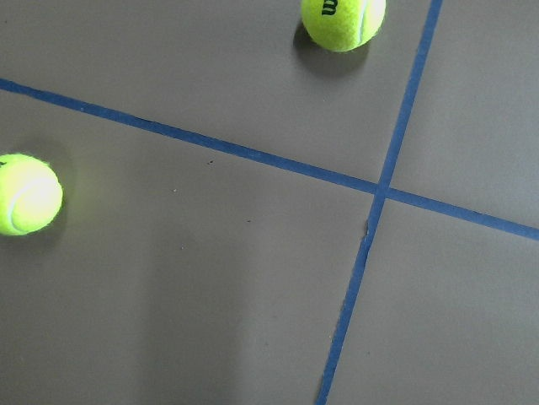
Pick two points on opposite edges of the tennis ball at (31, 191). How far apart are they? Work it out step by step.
Physical span ≈ 6.2 cm
Endpoints: (31, 157), (31, 231)
Apparent span = 231 − 157 = 74 px
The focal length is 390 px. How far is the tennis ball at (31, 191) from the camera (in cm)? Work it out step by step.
Distance = focal length × physical span ÷ apparent span = 390 × 6.2 ÷ 74 = 32.7 cm
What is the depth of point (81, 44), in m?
0.36
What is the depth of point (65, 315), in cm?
36.5
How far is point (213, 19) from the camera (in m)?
0.36
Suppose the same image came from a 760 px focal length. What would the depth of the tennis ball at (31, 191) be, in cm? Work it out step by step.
Distance = focal length × physical span ÷ apparent span = 760 × 6.2 ÷ 74 = 63.7 cm
